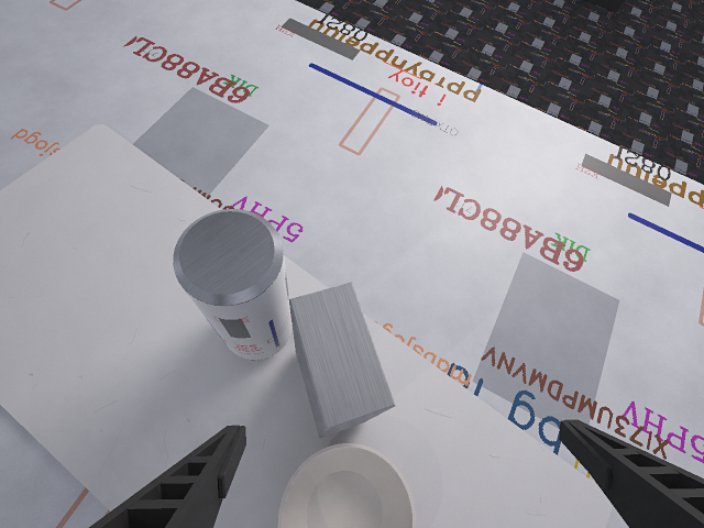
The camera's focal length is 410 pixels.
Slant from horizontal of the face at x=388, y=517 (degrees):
45°
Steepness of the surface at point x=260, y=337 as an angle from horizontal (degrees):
90°
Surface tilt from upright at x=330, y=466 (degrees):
44°
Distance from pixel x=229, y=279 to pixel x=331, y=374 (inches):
2.6 in
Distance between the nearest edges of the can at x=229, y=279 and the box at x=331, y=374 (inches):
0.3 in
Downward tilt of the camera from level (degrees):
65°
